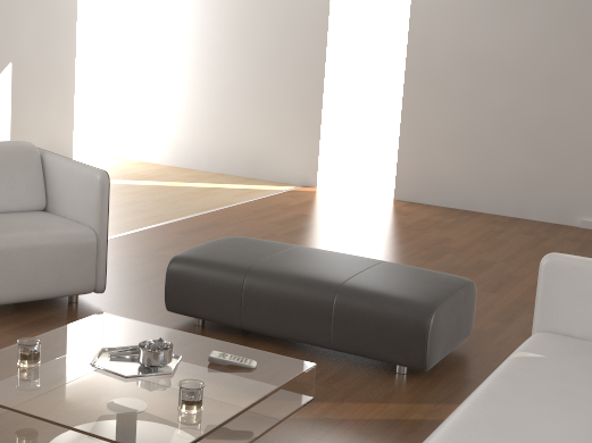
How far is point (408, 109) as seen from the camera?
8212mm

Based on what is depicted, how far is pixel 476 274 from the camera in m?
6.06

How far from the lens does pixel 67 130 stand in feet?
28.9

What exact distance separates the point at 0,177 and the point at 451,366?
2.42m

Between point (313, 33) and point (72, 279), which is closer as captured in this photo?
point (72, 279)

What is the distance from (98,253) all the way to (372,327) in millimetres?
1448

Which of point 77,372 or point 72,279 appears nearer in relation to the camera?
point 77,372

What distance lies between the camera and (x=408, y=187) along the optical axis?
8.32m

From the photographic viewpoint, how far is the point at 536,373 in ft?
10.6

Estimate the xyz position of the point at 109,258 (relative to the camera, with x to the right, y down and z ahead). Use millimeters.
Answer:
(-1080, 214, 5794)

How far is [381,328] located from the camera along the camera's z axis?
4170 millimetres

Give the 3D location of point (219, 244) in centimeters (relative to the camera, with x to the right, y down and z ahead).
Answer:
(-37, 11, 482)

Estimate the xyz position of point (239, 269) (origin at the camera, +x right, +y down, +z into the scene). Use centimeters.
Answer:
(-25, 21, 448)

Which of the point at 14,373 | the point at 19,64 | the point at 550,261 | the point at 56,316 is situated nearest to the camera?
the point at 14,373

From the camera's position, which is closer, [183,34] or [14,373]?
[14,373]

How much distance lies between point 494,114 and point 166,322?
4.07 meters

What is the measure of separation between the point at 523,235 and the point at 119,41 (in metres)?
4.28

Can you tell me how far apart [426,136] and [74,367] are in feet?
17.7

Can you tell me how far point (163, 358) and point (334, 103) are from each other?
5.76 m

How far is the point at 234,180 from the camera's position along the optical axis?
8.79 m

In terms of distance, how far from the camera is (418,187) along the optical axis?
8.28m

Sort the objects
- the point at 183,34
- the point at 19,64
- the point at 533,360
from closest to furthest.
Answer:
the point at 533,360
the point at 19,64
the point at 183,34

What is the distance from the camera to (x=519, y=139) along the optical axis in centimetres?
785
